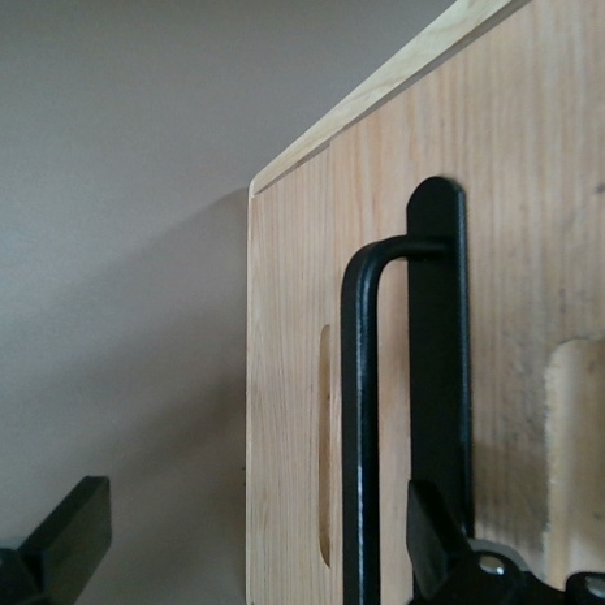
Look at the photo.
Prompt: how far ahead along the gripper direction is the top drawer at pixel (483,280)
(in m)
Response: 0.005 m.

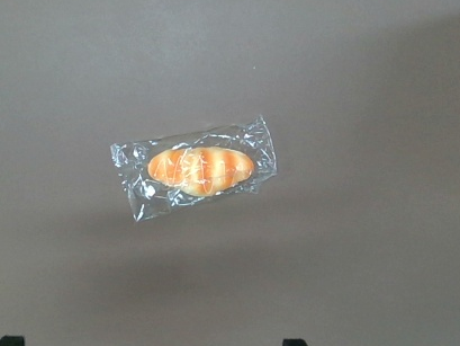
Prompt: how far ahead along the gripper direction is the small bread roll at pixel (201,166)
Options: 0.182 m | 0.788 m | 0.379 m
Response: 0.379 m

